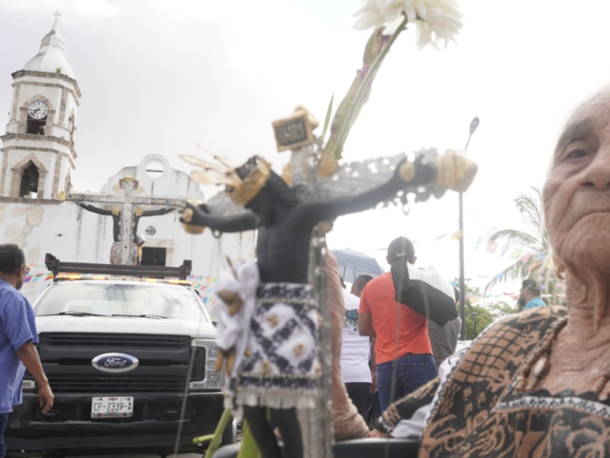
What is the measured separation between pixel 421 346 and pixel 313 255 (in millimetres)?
4268

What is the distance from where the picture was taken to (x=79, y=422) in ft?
19.1

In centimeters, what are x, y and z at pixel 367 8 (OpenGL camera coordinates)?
(12, 40, -130)

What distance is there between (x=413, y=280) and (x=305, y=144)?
114 inches

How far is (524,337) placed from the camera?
71.2 inches

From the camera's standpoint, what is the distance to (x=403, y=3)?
4.15 feet

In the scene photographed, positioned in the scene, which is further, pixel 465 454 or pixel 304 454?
pixel 465 454

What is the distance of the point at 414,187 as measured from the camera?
105cm

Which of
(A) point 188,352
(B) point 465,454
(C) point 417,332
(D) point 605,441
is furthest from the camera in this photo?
(A) point 188,352

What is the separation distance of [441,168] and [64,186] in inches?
1564

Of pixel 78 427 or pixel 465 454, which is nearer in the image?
pixel 465 454

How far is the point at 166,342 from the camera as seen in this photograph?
20.7 ft

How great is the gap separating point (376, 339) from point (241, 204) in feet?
15.8

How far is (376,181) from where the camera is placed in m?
1.06

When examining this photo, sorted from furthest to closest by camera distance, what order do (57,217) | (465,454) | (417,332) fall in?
(57,217) → (417,332) → (465,454)

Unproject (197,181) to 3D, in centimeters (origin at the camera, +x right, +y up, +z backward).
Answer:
(-16, 7, -111)

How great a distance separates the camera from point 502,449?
1.50 m

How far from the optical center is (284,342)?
1.04 m

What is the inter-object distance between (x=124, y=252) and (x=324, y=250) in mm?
10012

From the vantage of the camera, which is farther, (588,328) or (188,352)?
(188,352)

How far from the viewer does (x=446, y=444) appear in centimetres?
169

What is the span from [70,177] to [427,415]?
4026 centimetres

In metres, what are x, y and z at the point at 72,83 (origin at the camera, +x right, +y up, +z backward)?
(-12.60, 7.89, -40.08)
